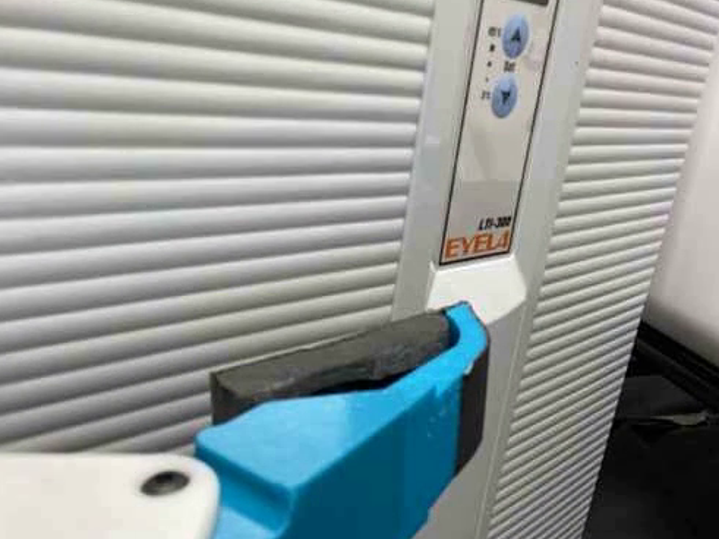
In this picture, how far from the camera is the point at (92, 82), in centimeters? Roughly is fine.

Estimated at 13 cm.

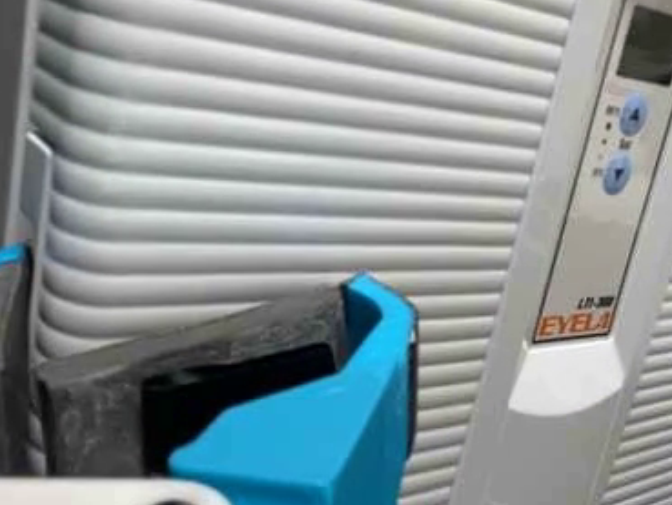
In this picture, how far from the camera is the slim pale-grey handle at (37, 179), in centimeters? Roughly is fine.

Estimated at 18 cm.

